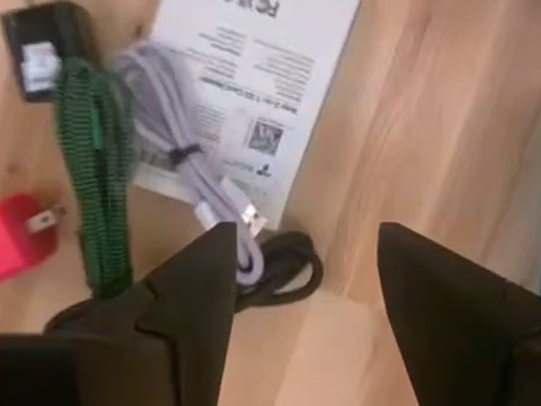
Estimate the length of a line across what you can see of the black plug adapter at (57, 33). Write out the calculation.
Real size ≈ 3.6 cm
Endpoints: (7, 46), (90, 25)
Size in the image = √((90 - 7)² + (46 - 25)²) = 86 px
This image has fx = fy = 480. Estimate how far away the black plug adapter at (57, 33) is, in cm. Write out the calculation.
Distance from the camera = focal length · real size / size in the image = 480 · 3.6 / 86 = 20.1 cm
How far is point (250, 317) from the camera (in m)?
0.247
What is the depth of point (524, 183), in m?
0.237
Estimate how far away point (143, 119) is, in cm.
21.4
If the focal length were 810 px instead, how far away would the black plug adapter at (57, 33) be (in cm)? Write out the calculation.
Distance from the camera = focal length · real size / size in the image = 810 · 3.6 / 86 = 33.9 cm
